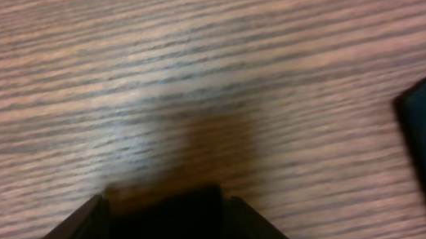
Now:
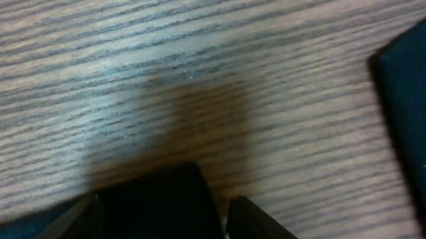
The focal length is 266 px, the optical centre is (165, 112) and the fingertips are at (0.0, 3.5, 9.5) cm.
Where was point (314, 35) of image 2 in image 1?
[338, 76]
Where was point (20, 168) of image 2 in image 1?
[45, 192]
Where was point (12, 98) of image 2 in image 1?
[44, 123]
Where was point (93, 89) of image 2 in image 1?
[122, 118]
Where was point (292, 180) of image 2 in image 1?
[317, 219]
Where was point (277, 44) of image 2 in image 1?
[302, 83]
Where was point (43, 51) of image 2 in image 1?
[77, 80]
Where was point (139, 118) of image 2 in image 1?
[164, 149]
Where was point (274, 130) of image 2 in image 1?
[298, 167]
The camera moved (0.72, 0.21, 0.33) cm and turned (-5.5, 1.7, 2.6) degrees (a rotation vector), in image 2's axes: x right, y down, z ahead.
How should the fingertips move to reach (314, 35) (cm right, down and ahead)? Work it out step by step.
In image 1: (338, 76)
Lens distortion: small
With the camera's turn undone = (338, 76) rotated by (5.5, -1.7, -2.6) degrees = (328, 43)
Parallax in x = 328 - 314 = 14 px
Pixels from centre = 328 - 165 = 163 px
Depth = (focal length * move right - pixels from centre * move ahead) / parallax = (266 * 0.72 - 163 * 0.33) / 14 = (191.52 - 53.79) / 14 = 137.73 / 14 = 9.8 cm
Right of the camera = (x - centre x) * depth / focal length = (314 - 165) * 9.8 / 266 = 5.5 cm
Down from the camera = (y - centre y) * depth / focal length = (35 - 112) * 9.8 / 266 = -2.8 cm
From the fingertips = (right, down, depth) - fingertips = (5.5, -2.8, 9.8) - (0.0, 3.5, 9.5) = (5.5, -6.3, 0.3) cm
Would closing now pinch that exact spot? no
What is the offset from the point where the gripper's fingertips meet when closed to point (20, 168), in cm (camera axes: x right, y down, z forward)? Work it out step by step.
In image 1: (45, 192)
Lens distortion: small
With the camera's turn undone = (45, 192) rotated by (5.5, -1.7, -2.6) degrees = (42, 171)
Parallax in x = 42 - 20 = 22 px
Pixels from centre = 42 - 165 = -123 px
Depth = (focal length * move right - pixels from centre * move ahead) / parallax = (266 * 0.72 - (-123) * 0.33) / 22 = (191.52 - (-40.59)) / 22 = 232.11 / 22 = 10.6 cm
Right of the camera = (x - centre x) * depth / focal length = (20 - 165) * 10.6 / 266 = -5.8 cm
Down from the camera = (y - centre y) * depth / focal length = (168 - 112) * 10.6 / 266 = 2.2 cm
From the fingertips = (right, down, depth) - fingertips = (-5.8, 2.2, 10.6) - (0.0, 3.5, 9.5) = (-5.8, -1.3, 1.1) cm
Would closing now pinch that exact spot? no
